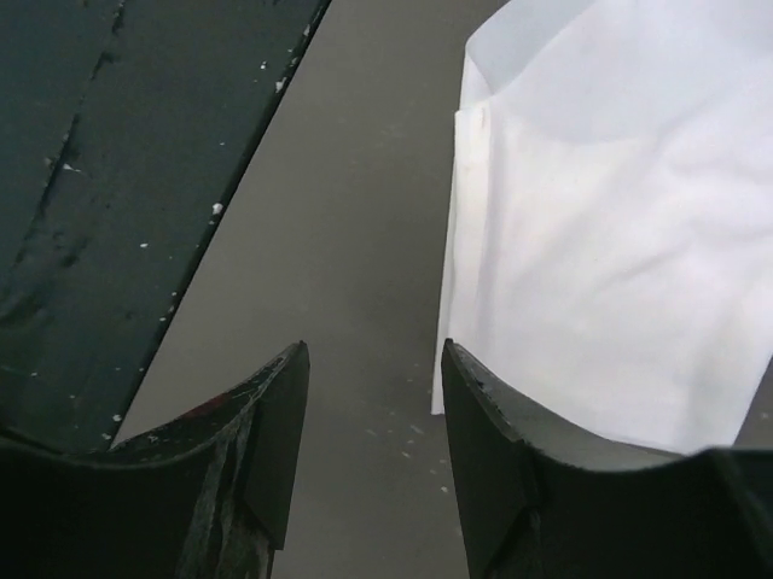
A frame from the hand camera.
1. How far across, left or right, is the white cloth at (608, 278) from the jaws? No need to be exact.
right 10 cm
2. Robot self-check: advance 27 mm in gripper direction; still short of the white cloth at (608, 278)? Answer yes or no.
yes
